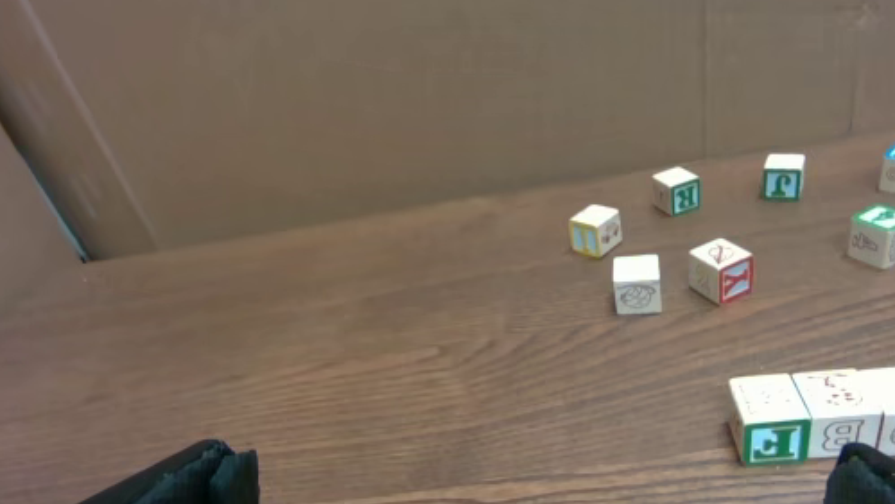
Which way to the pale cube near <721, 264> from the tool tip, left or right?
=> Right.
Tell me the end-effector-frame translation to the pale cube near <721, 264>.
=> Right: 13.2 cm, down: 9.2 cm and forward: 27.1 cm.
